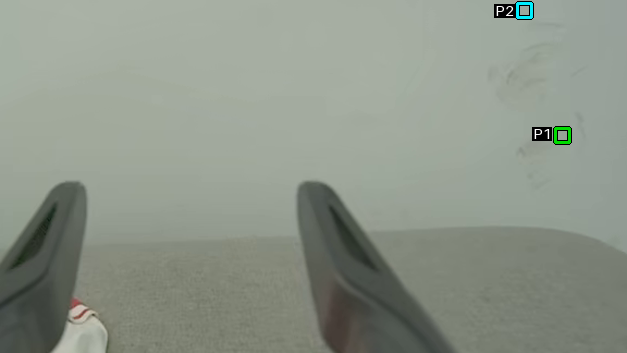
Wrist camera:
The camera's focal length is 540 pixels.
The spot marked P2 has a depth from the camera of 67cm.
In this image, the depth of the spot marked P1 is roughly 73cm.
